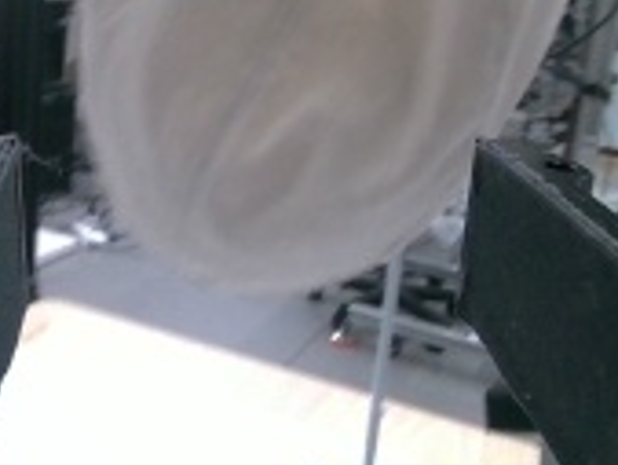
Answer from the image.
[request] What's the range from the camera to the spot at pixel (129,89)?
[reply] 290 millimeters.
[request] How far from the camera would you say the spot at pixel (484,108) is?
[reply] 260 millimeters.
[request] Give me the range from the camera to the spot at pixel (488,64).
[reply] 252 millimeters.
[request] Measure how far the spot at pixel (488,64) and the spot at pixel (129,89) are from each other.
[reply] 127 millimeters.
[request] Which would the camera see as farther away: the spot at pixel (444,389) or the spot at pixel (104,232)?
[reply] The spot at pixel (104,232).
[request] The spot at pixel (287,459) or the spot at pixel (433,342), farther from camera?
[reply] The spot at pixel (433,342).
[request] What's the straight distance from the spot at pixel (104,232) over to the spot at pixel (444,389)?
[reply] 1494 millimeters.
